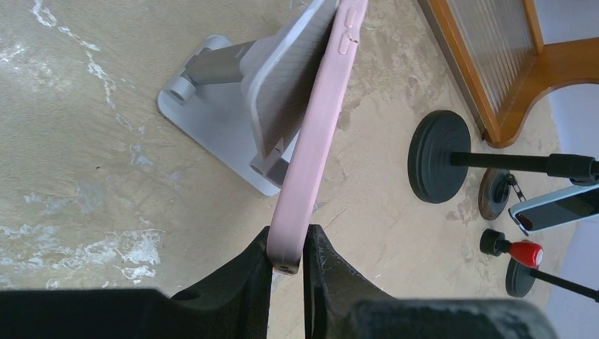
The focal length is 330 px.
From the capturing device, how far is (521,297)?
59.6cm

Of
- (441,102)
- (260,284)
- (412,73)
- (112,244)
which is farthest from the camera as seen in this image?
(441,102)

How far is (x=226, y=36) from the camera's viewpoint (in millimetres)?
224

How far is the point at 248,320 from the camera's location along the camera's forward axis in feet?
0.23

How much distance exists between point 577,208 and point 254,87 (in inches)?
18.90

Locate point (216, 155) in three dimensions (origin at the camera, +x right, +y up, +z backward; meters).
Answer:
(-0.056, 0.009, -0.224)

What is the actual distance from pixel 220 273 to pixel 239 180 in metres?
0.16

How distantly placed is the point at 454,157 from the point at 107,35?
1.127 ft

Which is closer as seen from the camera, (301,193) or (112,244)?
(301,193)

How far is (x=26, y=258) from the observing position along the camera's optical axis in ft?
0.59

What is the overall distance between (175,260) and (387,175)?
221 millimetres

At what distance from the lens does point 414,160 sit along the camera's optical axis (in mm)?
352

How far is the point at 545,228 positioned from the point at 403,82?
31.5cm

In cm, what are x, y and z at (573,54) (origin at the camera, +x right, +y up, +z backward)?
(38.0, 15.9, -43.5)

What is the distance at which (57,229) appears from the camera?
185 millimetres

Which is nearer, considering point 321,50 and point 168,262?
point 321,50

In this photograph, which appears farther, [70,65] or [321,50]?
[70,65]

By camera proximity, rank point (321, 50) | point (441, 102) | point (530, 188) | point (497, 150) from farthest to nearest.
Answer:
point (530, 188), point (497, 150), point (441, 102), point (321, 50)

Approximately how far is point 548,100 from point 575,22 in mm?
177

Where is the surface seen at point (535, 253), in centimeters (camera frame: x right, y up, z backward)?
(33.1, -11.8, -43.7)

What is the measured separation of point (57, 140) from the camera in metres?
0.18

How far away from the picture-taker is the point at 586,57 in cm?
42.0

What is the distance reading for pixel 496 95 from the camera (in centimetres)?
44.8
